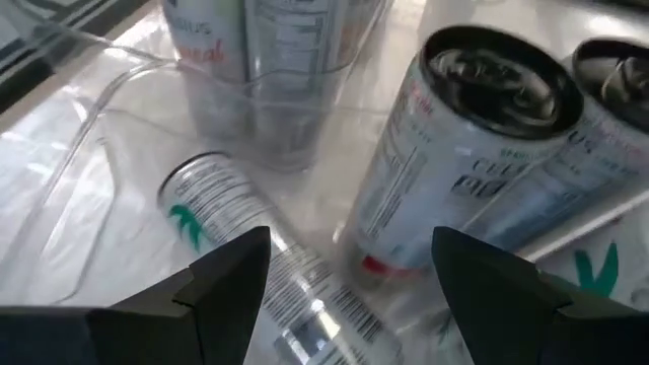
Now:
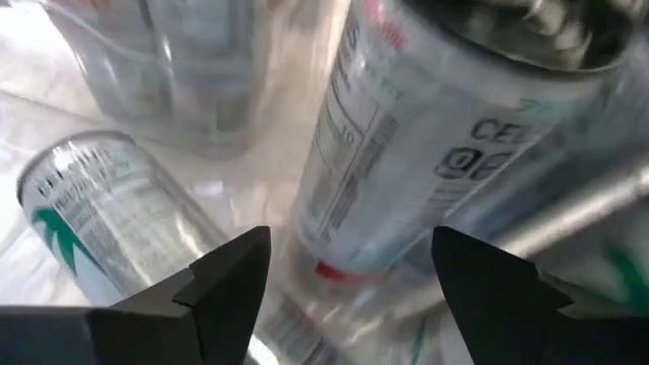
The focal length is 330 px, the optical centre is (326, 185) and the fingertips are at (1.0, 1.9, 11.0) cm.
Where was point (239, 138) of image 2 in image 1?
[305, 157]
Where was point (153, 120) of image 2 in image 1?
[239, 140]
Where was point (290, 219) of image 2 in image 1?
[348, 220]
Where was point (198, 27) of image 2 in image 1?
[286, 78]
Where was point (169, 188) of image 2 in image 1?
[262, 195]
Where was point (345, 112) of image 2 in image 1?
[395, 148]
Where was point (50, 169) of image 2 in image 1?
[184, 179]
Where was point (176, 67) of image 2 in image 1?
[264, 104]
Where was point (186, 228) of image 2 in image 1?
[275, 225]
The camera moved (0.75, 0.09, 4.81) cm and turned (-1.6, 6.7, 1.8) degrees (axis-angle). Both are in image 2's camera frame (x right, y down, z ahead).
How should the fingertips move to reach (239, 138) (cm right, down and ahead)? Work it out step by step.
Match in image 1: (305, 157)
Lens distortion: small
Corrected for the turn = (305, 157) rotated by (1.6, -6.7, -1.8) degrees = (265, 149)
Parallax in x = 265 - 239 = 26 px
Pixels from centre = 265 - 326 = -61 px
Depth = (focal length * move right - pixels from centre * move ahead) / parallax = (330 * 0.75 - (-61) * 4.81) / 26 = (247.5 - (-293.41)) / 26 = 540.91 / 26 = 20.8 cm
Right of the camera = (x - centre x) * depth / focal length = (239 - 326) * 20.8 / 330 = -5.5 cm
Down from the camera = (y - centre y) * depth / focal length = (138 - 185) * 20.8 / 330 = -3.0 cm
From the fingertips = (right, down, depth) - fingertips = (-5.5, -3.0, 20.8) - (1.0, 1.9, 11.0) = (-6.5, -4.9, 9.8) cm
If I closed now, would that point be between the fingertips? no
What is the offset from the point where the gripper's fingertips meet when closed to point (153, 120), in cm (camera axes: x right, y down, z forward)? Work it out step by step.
Match in image 1: (239, 140)
Lens distortion: small
Corrected for the turn = (239, 140) rotated by (1.6, -6.7, -1.8) degrees = (194, 132)
Parallax in x = 194 - 153 = 41 px
Pixels from centre = 194 - 326 = -132 px
Depth = (focal length * move right - pixels from centre * move ahead) / parallax = (330 * 0.75 - (-132) * 4.81) / 41 = (247.5 - (-634.92)) / 41 = 882.42 / 41 = 21.5 cm
Right of the camera = (x - centre x) * depth / focal length = (153 - 326) * 21.5 / 330 = -11.3 cm
Down from the camera = (y - centre y) * depth / focal length = (120 - 185) * 21.5 / 330 = -4.2 cm
From the fingertips = (right, down, depth) - fingertips = (-11.3, -4.2, 21.5) - (1.0, 1.9, 11.0) = (-12.3, -6.1, 10.5) cm
If I closed now, would that point be between the fingertips? no
